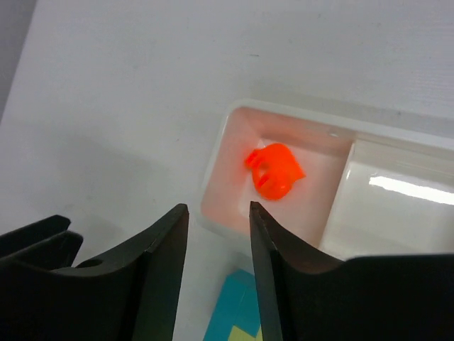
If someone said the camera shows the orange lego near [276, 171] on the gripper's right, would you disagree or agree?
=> agree
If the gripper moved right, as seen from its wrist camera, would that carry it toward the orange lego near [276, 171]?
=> yes
